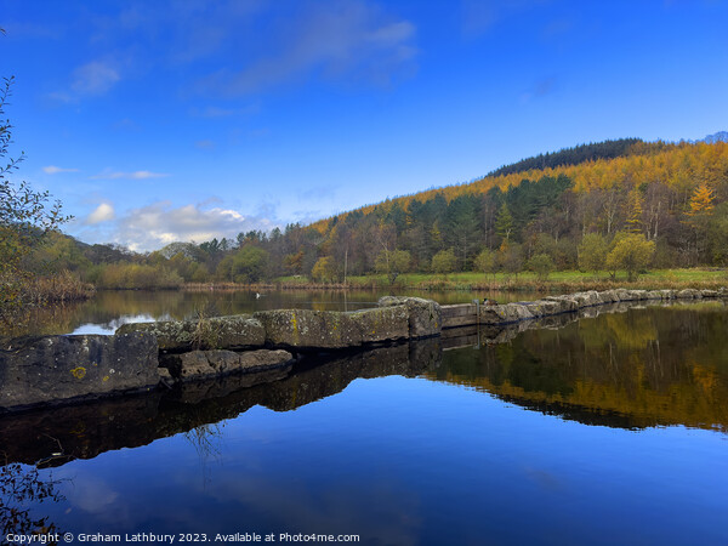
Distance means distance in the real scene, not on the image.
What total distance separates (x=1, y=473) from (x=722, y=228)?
7223 cm

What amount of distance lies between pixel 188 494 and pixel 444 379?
639 centimetres

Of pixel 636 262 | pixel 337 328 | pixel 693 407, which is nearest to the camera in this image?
pixel 693 407

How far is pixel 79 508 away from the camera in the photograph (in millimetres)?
4324

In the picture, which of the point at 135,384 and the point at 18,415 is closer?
the point at 18,415

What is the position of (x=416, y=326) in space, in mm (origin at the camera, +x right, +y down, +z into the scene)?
(1886, 1930, 15312)

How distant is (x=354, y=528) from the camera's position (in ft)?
12.8

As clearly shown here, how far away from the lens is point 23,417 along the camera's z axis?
7.14 meters

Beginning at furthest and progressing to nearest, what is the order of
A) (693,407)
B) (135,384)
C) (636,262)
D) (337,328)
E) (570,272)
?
(570,272) → (636,262) → (337,328) → (135,384) → (693,407)

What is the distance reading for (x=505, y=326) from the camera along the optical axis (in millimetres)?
18891

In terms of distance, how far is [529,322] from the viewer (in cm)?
2042

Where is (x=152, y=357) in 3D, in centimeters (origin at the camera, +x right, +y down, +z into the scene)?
(-439, 175, 888)

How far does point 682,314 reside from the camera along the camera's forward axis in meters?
22.5

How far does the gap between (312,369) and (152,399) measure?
12.4 ft

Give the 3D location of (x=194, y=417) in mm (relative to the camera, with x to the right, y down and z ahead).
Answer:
(-2818, 2414, 7133)

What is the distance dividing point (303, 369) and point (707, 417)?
8.01m

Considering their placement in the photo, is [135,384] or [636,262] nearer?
[135,384]

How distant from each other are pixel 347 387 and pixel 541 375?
14.6 ft

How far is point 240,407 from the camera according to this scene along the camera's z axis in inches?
303

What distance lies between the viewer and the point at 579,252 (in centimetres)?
5719

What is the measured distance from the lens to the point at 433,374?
10.3 m

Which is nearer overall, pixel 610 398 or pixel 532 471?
pixel 532 471

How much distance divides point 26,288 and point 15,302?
0.64 metres
